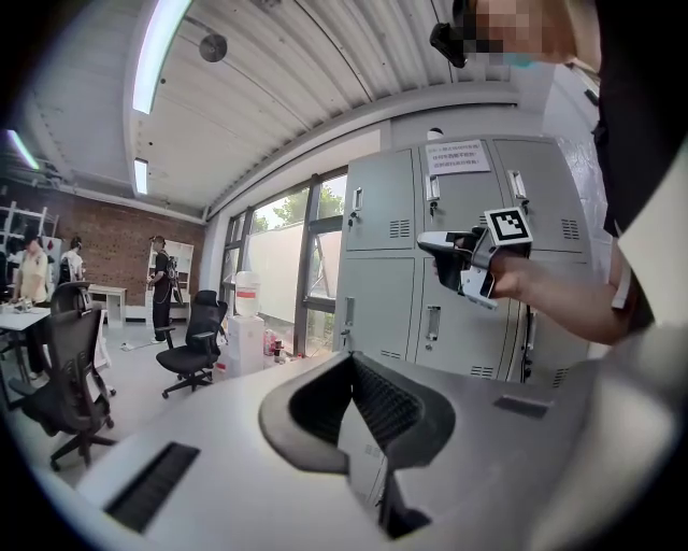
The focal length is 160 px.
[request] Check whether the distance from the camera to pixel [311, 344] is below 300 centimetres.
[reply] Yes
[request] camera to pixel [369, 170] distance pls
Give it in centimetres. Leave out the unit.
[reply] 62.5
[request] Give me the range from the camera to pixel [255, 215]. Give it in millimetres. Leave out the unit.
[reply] 2583
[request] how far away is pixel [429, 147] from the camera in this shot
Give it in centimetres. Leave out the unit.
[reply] 49.5
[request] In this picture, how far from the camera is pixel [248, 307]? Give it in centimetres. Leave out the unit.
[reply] 147.9
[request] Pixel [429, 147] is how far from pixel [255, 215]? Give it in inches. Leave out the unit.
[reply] 114.8
